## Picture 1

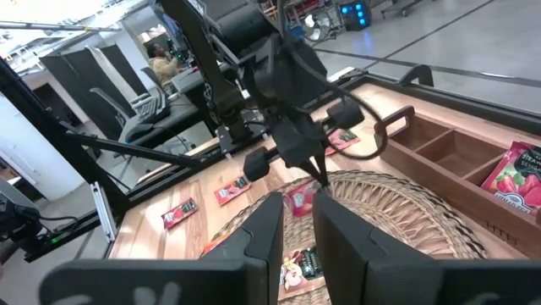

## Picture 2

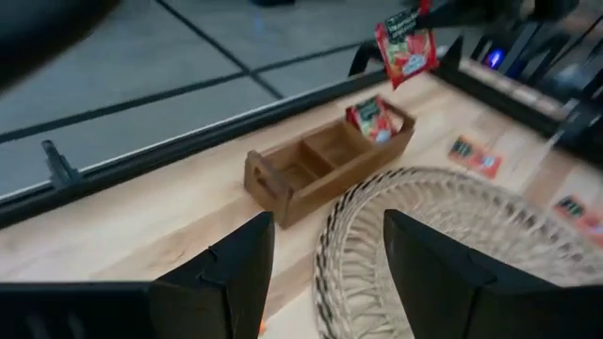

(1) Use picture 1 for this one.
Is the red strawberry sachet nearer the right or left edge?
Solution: right
